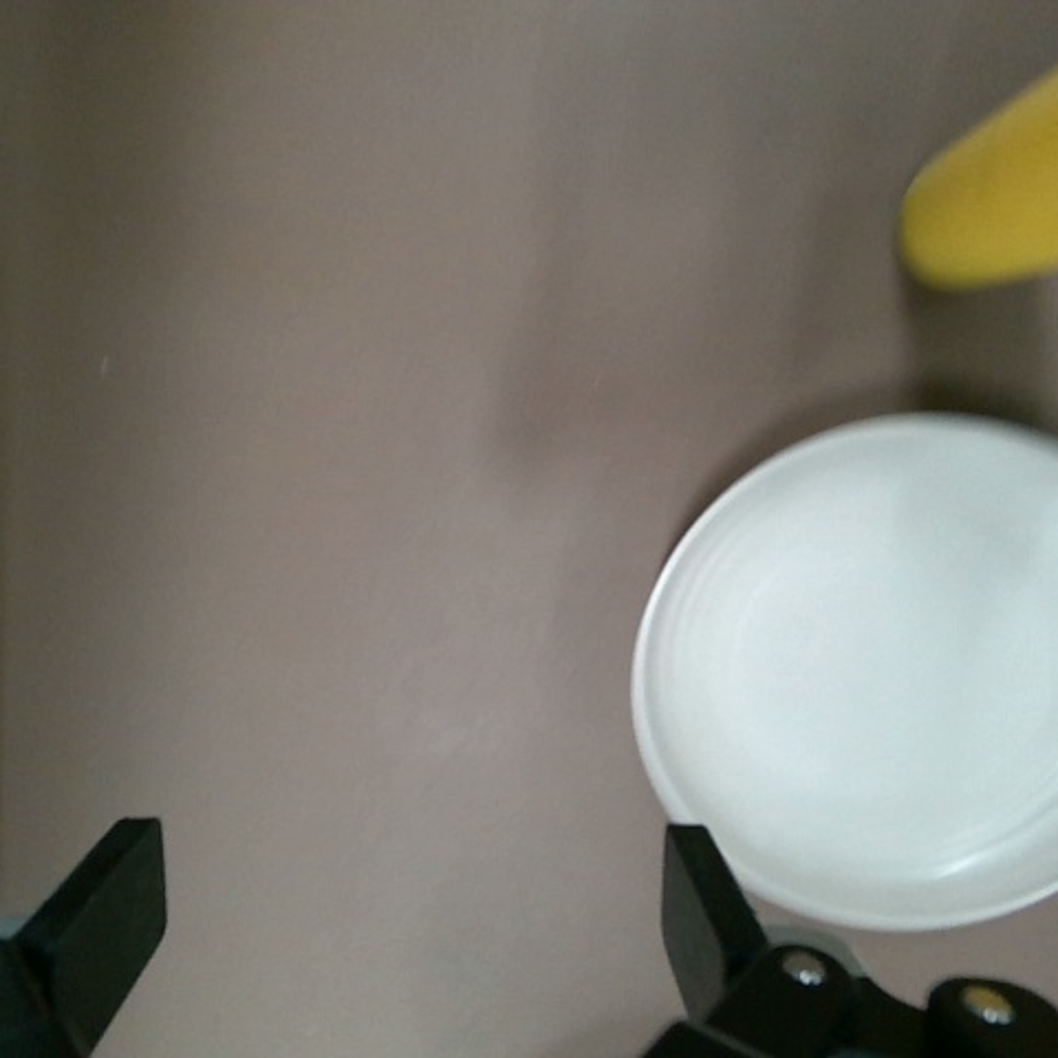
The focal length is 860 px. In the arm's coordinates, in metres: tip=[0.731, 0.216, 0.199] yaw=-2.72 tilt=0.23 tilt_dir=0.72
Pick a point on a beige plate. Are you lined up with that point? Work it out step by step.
Beige plate: at (918, 662)
Going straight down, the gripper lands at: (554, 586)
Error right in the image: about 0.144 m
Error up in the image: about -0.025 m
Image right, in the arm's axes = (cos(yaw), sin(yaw)) = (cos(-2.72), sin(-2.72)) = (-0.912, -0.409)
Image up, in the arm's axes = (-sin(yaw), cos(yaw)) = (0.409, -0.912)
Move = error right * image right + error up * image up = 0.144 * (-0.912, -0.409) + (-0.025) * (0.409, -0.912) = (-0.142, -0.036) m
Target = tip + move = (0.731, 0.216) + (-0.142, -0.036) = (0.589, 0.180) m
Distance to move = sqrt((-0.142)^2 + (-0.036)^2) = 0.146 m
Lined up (within 0.02 m)? 0.146 >= 0.02, so no
